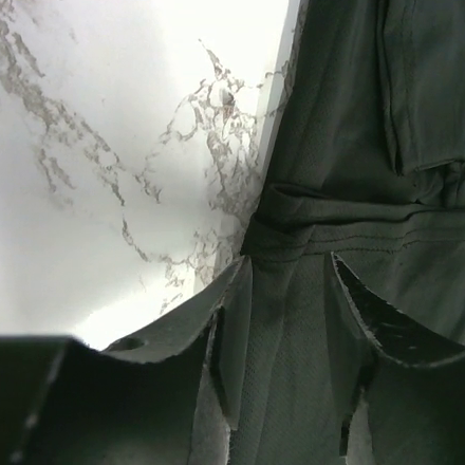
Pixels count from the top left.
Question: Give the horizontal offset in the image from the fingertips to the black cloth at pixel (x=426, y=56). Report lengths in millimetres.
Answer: right: 66

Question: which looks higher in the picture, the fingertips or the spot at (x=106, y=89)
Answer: the spot at (x=106, y=89)

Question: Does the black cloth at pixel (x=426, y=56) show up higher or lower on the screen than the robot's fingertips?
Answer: higher

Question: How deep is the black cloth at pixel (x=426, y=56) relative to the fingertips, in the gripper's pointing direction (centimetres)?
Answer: 10.1

